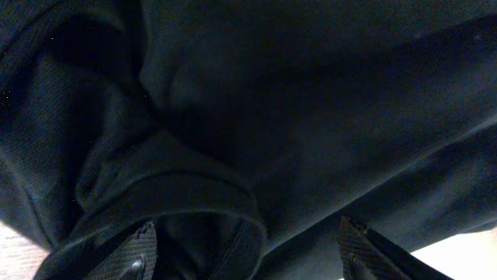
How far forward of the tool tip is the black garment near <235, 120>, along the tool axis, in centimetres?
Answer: about 4.7 cm
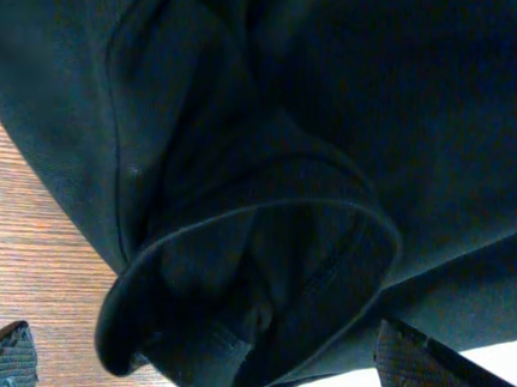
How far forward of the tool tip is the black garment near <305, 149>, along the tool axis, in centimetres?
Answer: about 3.5 cm
